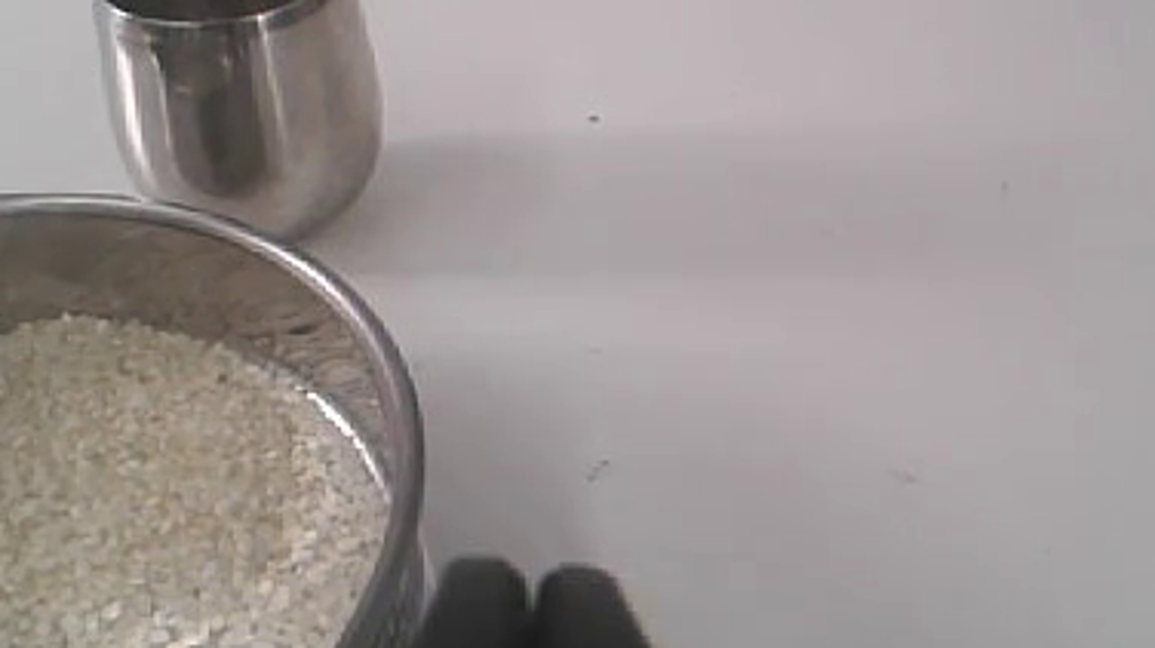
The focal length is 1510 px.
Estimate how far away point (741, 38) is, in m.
0.522
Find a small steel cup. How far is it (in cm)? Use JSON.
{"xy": [259, 56], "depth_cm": 39.3}
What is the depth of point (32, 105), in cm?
51.4
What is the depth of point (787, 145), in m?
0.466
